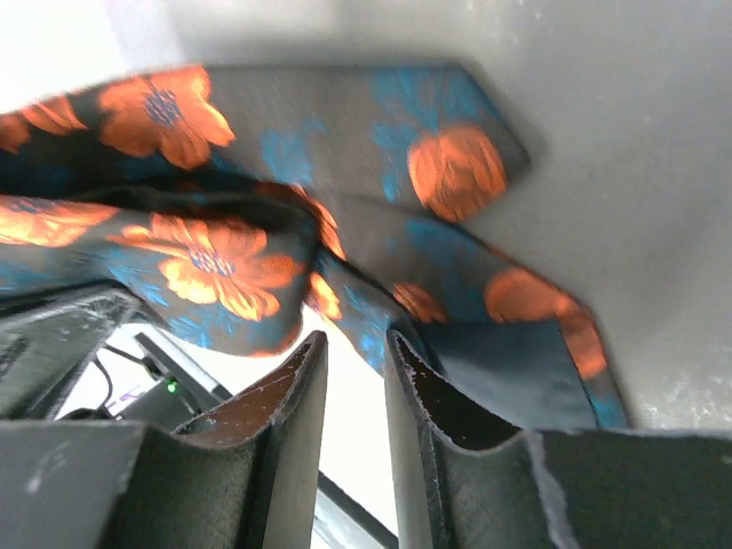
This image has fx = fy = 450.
**Question:** Which sits closer to the camera, the point at column 504, row 289 or the point at column 378, row 483, in this frame?
**Answer:** point at column 504, row 289

**Question:** Judging from the image, how far is the point at column 678, row 328 from the point at column 515, row 375 (mm)? Leave out the unit.
**Answer:** 38

**Question:** How far off is the point at column 293, row 173 from whoever took this picture (mm)? Leave out the unit.
**Answer:** 118

